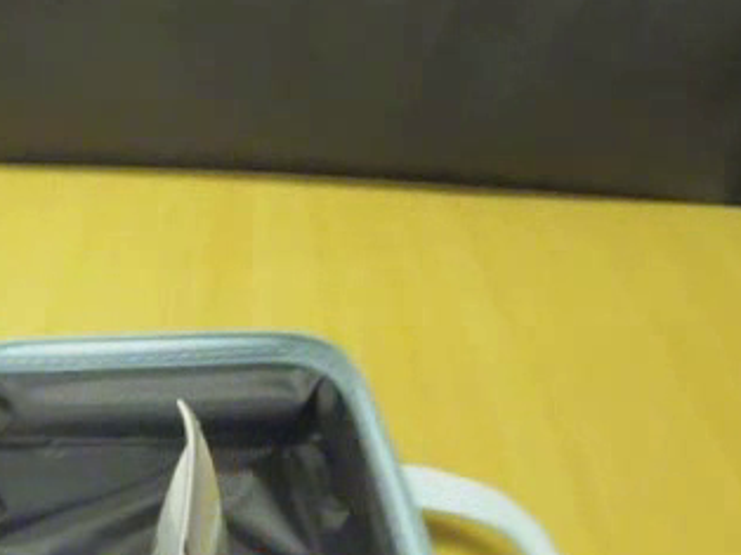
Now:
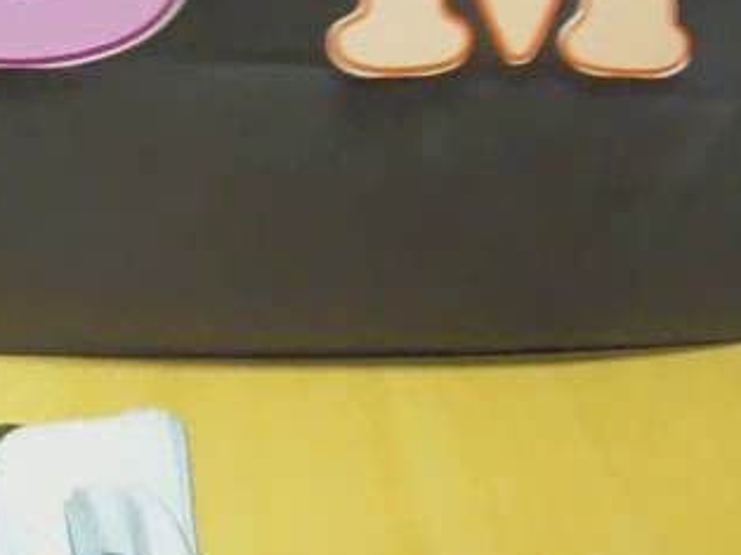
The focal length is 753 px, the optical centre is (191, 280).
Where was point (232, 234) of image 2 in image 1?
[75, 28]
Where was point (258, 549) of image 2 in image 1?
[38, 324]
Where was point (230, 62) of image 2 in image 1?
out of view
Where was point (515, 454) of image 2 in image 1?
[367, 266]
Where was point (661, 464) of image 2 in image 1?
[551, 296]
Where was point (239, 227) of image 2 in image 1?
[81, 20]
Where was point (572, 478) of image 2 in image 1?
[429, 295]
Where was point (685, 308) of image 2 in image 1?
[613, 152]
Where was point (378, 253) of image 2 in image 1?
[230, 51]
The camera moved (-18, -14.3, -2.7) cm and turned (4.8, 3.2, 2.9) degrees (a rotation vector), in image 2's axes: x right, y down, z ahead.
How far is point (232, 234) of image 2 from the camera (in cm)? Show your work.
Match in image 1: (75, 28)
Lens distortion: too large to triangulate
Estimated depth ≈ 64.5 cm
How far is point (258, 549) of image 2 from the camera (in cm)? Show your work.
Match in image 1: (38, 324)
Lens distortion: too large to triangulate
Estimated depth ≈ 52.5 cm
